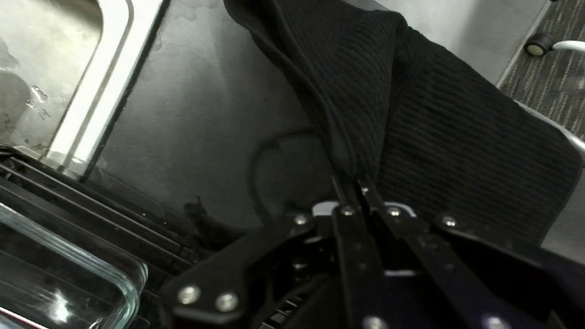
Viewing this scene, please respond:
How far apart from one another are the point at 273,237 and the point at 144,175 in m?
0.288

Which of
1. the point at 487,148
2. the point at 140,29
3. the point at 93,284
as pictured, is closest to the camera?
the point at 93,284

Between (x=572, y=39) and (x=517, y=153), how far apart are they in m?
1.285

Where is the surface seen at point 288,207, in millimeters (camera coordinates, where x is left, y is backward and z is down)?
(5, -368, 47)

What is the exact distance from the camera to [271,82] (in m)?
0.348

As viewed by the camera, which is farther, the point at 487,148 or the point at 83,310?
the point at 487,148

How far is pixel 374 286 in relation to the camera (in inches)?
3.17

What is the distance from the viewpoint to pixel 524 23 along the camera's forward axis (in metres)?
1.244

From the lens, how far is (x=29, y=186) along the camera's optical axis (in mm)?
293

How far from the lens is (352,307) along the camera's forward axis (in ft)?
0.238

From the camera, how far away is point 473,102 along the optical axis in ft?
1.177

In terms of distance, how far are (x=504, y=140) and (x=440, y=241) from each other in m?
0.328

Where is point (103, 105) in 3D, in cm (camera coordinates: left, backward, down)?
(19.2, -34.0, -6.0)

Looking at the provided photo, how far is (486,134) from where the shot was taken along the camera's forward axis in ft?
1.196

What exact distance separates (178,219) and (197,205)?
26 millimetres

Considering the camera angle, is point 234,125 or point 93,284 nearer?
point 93,284

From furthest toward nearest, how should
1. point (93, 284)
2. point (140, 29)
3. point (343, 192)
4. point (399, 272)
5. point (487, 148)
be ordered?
point (487, 148) > point (140, 29) > point (93, 284) > point (343, 192) > point (399, 272)

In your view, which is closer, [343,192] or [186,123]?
[343,192]

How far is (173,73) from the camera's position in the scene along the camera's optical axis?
343 mm

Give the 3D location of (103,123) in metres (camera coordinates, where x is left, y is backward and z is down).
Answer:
(0.193, -0.343, -0.042)

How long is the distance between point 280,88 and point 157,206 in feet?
0.596

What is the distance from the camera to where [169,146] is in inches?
13.87

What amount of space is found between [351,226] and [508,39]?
146.0cm
